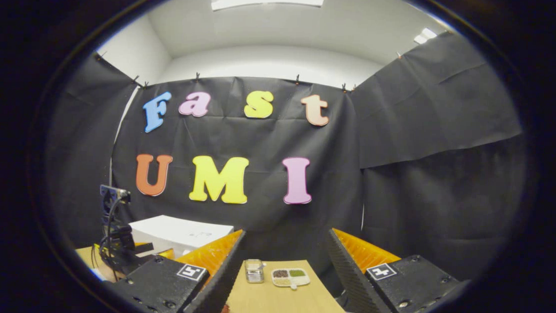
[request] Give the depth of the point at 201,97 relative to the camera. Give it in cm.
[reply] 100.5 cm
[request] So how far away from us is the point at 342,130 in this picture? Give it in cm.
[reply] 108.1 cm
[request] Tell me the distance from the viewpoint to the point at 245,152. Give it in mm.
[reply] 970 mm
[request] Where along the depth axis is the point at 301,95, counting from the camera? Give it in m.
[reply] 1.152 m
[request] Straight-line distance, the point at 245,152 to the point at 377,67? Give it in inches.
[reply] 100.2 in
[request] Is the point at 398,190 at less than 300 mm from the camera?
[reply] no
